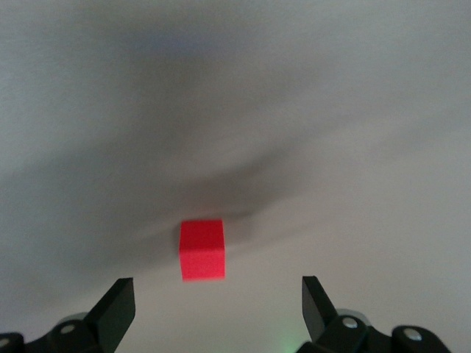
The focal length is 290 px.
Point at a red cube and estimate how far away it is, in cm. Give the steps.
Location: (202, 251)
Edge pixels: (201, 220), (202, 280)
Apparent size = √((202 - 201)² + (280 - 220)²) = 60 px
Physical size ≈ 4.9 cm
Depth = focal length · physical size / apparent size = 290 · 4.9 / 60 = 23.7 cm
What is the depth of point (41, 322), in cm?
30.6
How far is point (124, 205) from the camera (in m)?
0.227
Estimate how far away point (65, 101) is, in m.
0.178
